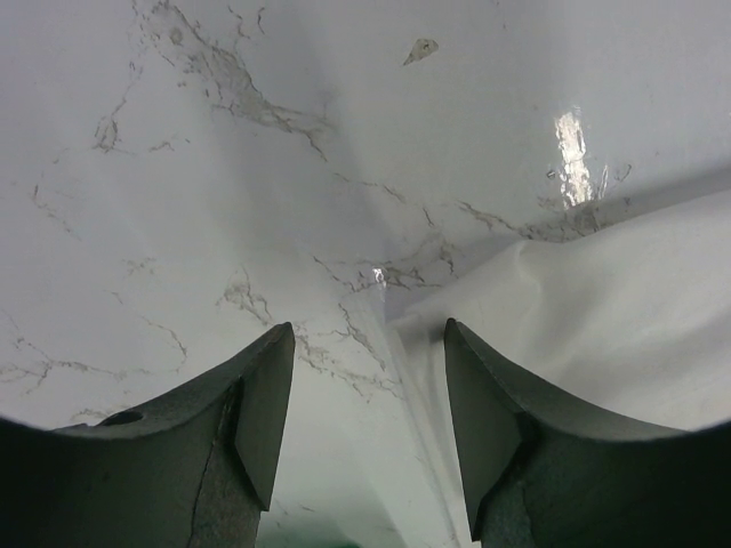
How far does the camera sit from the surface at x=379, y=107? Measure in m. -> 0.149
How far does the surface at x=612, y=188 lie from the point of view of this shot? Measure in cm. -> 16.0
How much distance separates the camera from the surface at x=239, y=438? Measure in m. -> 0.088
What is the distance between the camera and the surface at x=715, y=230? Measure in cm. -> 16.6
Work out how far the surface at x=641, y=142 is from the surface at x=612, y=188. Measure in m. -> 0.018
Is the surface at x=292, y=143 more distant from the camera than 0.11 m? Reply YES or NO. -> YES
